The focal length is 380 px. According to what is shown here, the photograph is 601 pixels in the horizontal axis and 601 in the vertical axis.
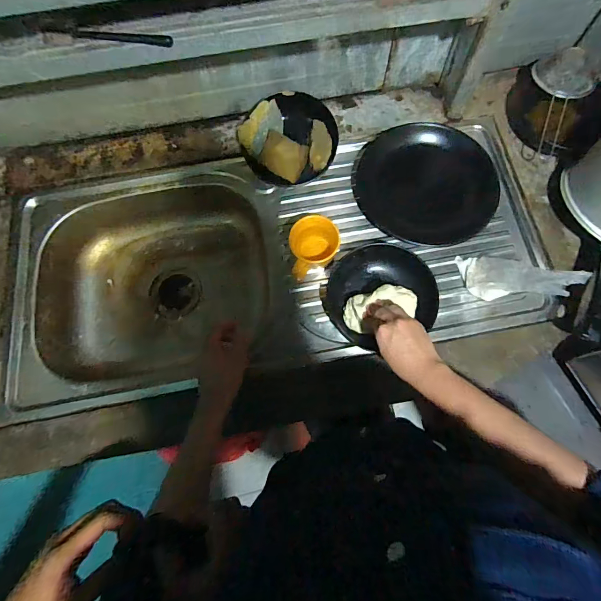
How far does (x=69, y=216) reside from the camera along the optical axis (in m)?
0.748

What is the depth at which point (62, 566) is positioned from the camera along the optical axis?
0.411m

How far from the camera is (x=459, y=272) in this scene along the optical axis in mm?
645

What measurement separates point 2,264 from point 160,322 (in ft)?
0.904

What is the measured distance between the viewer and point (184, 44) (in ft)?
1.584

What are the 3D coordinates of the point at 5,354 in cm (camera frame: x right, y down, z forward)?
(-47.4, 8.1, 66.6)

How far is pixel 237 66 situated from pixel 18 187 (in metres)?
0.480

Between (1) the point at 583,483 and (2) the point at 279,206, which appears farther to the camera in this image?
(2) the point at 279,206

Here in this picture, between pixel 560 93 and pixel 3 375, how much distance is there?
1071 millimetres

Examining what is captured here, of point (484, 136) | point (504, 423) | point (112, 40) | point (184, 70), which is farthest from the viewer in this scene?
point (484, 136)

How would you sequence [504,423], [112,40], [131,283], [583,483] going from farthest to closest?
[131,283] > [112,40] > [504,423] > [583,483]

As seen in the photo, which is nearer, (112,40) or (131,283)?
(112,40)

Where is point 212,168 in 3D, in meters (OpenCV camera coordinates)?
(-0.169, -0.262, 0.729)

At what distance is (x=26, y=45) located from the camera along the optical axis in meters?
0.473

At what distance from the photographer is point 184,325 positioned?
0.792m

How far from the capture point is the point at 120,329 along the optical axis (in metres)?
0.784

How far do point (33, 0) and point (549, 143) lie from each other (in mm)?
783

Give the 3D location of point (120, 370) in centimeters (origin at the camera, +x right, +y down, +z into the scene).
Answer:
(-33.1, 12.5, 75.0)

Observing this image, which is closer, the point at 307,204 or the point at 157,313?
the point at 307,204

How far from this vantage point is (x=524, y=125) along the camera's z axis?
0.664 m

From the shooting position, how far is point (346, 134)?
0.716 metres

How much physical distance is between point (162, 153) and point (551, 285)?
709 millimetres

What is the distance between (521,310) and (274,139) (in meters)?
0.527
